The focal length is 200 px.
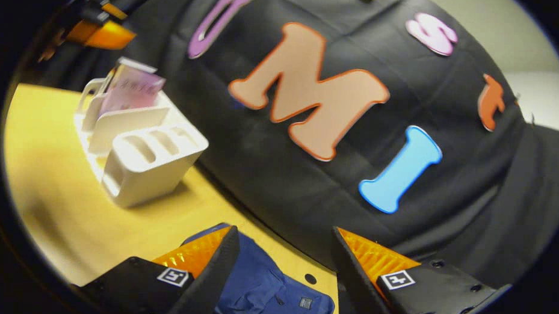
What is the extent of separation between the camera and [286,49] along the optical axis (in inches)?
22.46

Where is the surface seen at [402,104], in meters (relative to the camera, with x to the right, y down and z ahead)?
(0.408, -0.205, 0.553)

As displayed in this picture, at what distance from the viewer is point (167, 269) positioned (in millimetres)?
71

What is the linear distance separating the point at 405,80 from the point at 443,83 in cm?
18.0

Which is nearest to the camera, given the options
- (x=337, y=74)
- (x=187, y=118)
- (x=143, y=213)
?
(x=143, y=213)

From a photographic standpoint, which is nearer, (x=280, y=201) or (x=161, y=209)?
(x=161, y=209)

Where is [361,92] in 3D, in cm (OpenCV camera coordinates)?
(25.4, -23.3, 55.6)

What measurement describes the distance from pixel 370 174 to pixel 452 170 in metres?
0.37

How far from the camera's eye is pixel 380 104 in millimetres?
560

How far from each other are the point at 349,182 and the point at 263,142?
1.047 feet

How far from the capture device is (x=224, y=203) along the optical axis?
0.73m

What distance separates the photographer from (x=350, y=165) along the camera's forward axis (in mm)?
604

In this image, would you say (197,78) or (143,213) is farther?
(197,78)

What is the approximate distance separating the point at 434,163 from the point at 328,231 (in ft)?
1.59

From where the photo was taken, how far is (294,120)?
607mm

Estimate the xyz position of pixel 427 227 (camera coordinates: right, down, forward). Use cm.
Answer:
(59.5, 31.7, 58.6)

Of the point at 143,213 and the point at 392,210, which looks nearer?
the point at 143,213

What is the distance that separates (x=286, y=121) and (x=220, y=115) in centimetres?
24.5

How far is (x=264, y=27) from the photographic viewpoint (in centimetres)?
57.5

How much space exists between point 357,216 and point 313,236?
7.25 inches

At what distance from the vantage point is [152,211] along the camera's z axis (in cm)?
47.1

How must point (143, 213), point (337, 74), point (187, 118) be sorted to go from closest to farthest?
point (143, 213), point (337, 74), point (187, 118)

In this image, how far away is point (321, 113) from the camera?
587 millimetres
